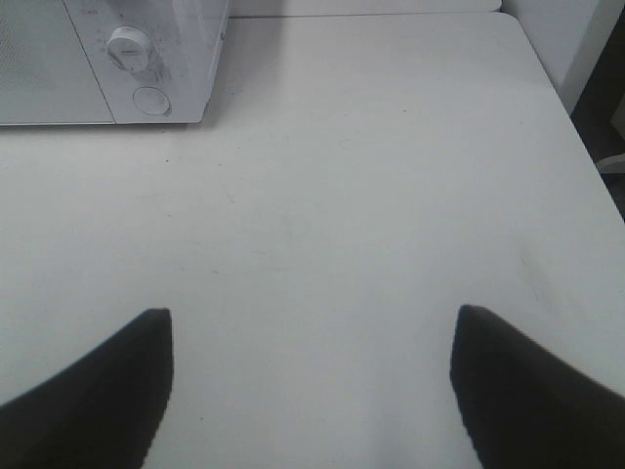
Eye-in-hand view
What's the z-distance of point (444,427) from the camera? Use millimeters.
330 mm.
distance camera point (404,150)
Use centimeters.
50.6 cm.
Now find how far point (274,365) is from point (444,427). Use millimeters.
124 mm.
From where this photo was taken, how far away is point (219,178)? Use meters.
0.488 m.
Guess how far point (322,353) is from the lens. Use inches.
14.4 in.
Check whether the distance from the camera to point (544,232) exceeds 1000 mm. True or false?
False.
